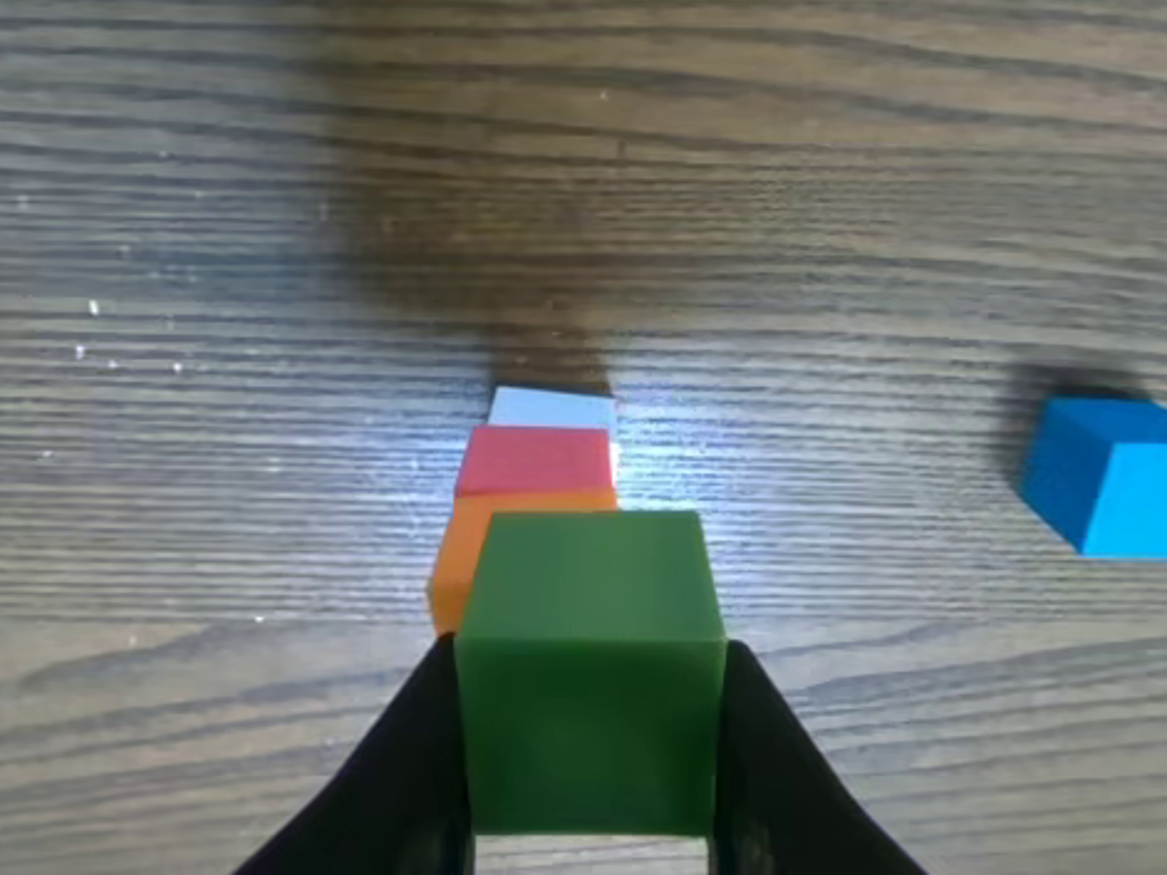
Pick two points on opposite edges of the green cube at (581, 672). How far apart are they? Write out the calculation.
Real size ≈ 2.7 cm
Edge pixels: (459, 672), (722, 672)
Size in the image = 722 - 459 = 263 px
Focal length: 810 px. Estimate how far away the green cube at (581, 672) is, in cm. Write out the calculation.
Distance = focal length * real size / size in the image = 810 * 2.7 / 263 = 8.3 cm
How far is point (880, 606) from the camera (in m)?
0.202
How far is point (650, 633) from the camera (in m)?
0.083
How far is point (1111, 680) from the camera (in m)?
0.212
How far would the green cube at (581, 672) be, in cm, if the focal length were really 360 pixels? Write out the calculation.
Distance = focal length * real size / size in the image = 360 * 2.7 / 263 = 3.7 cm
